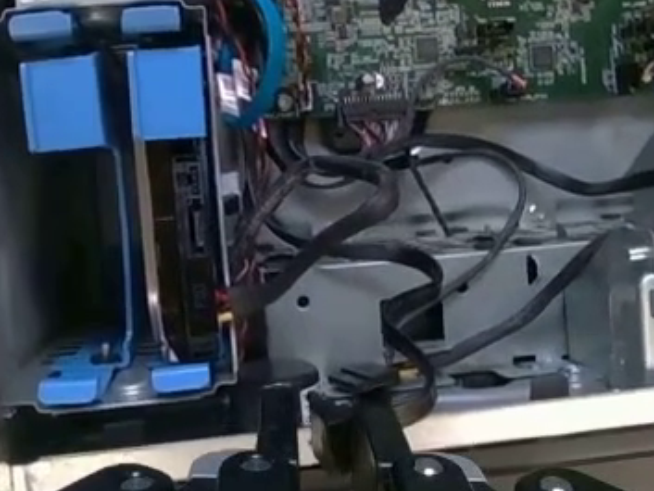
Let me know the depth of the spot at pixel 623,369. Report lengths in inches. 9.7
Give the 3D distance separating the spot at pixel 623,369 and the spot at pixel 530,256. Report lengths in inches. 2.3
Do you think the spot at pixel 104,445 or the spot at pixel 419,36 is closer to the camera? spot at pixel 104,445
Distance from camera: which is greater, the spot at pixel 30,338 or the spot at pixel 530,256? spot at pixel 530,256
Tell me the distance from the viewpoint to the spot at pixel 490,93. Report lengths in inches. 14.3
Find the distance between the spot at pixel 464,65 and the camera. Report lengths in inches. 14.3
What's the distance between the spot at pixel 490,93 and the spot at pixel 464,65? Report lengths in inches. 0.7
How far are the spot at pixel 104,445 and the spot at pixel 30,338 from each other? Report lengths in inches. 2.6
